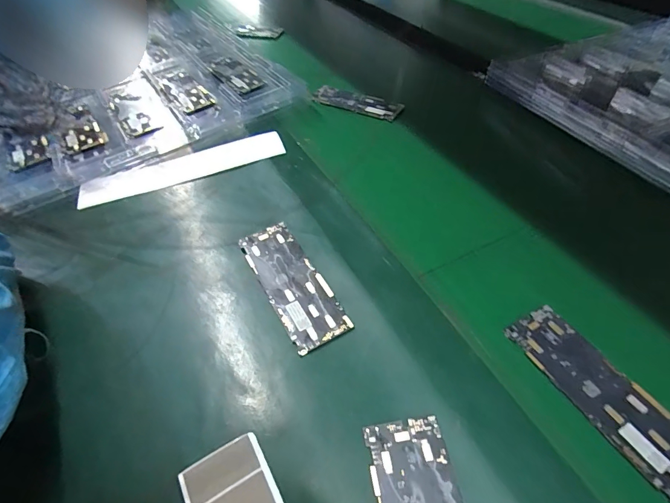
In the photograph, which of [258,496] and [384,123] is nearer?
[258,496]

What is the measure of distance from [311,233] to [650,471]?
276mm

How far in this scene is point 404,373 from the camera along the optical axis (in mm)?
252

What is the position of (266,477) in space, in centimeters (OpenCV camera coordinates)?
(-3.9, 12.7, 21.5)

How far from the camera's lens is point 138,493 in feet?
0.695

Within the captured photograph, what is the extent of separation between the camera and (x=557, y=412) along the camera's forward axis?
0.773 ft

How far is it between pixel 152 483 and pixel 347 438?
4.45 inches

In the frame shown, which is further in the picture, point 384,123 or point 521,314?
point 384,123

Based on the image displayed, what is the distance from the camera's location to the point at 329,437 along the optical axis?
0.228 m

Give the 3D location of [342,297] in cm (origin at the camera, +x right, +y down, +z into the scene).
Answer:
(0.6, 3.5, 29.4)

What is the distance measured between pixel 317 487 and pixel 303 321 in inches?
4.18

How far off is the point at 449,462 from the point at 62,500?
0.212 metres

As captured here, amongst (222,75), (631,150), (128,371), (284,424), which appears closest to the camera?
(284,424)

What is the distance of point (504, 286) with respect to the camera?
30.1 centimetres

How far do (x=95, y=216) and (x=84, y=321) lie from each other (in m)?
0.137

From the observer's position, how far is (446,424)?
0.228 metres

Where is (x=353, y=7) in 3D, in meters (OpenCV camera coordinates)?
(0.041, -0.532, 0.833)

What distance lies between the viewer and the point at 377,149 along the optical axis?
466 mm

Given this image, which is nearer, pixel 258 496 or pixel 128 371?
pixel 258 496

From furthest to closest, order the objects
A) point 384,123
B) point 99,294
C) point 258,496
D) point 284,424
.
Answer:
point 384,123 > point 99,294 > point 284,424 > point 258,496

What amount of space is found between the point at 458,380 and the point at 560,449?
64mm

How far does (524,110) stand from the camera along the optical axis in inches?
18.70

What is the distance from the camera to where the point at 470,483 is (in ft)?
0.678
